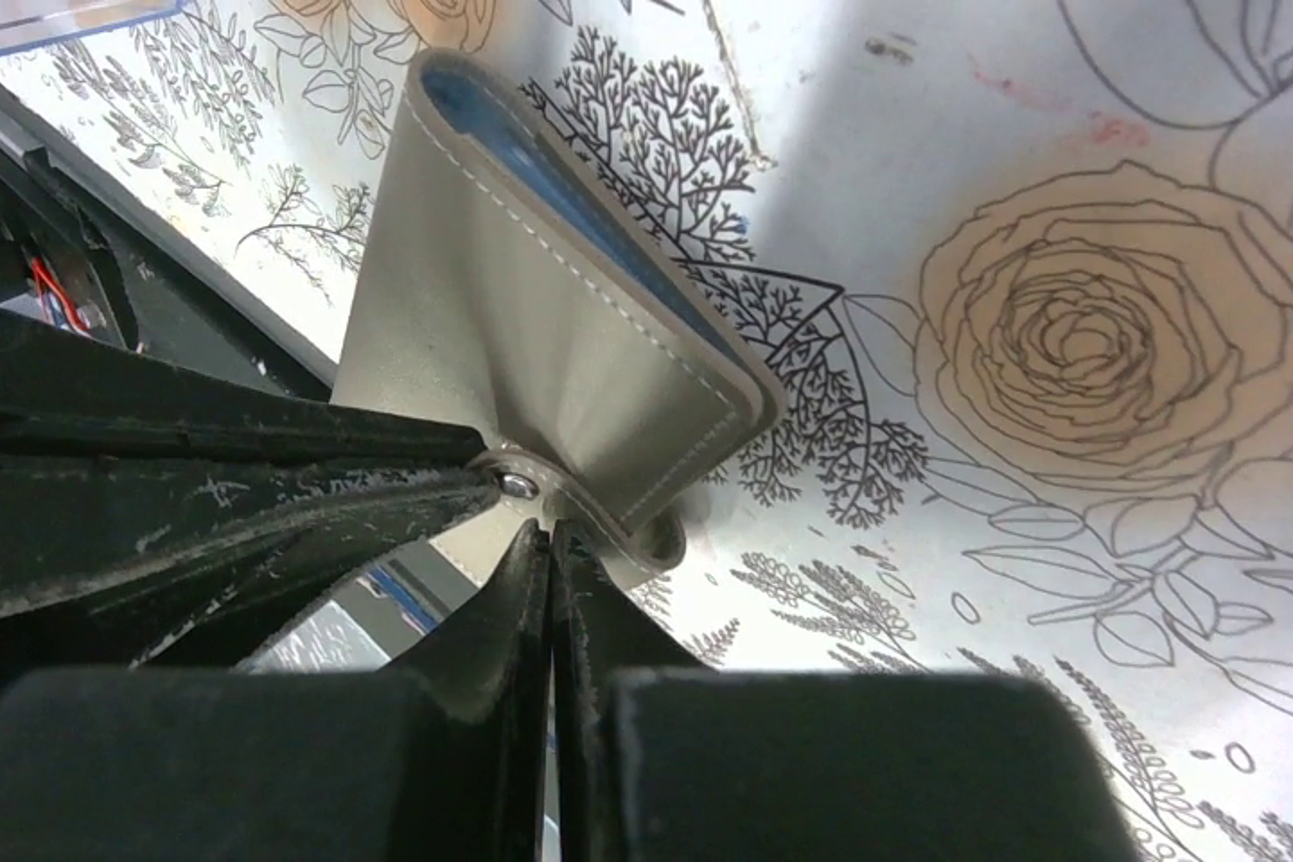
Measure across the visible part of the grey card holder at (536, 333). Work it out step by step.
True size ≈ 8.0 cm
Opposite edges: (375, 209), (678, 537)
Size in pixels = √((678 - 375)² + (537 - 209)²) = 447 px
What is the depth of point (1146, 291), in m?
0.078
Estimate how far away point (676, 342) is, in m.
0.105
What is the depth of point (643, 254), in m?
0.112
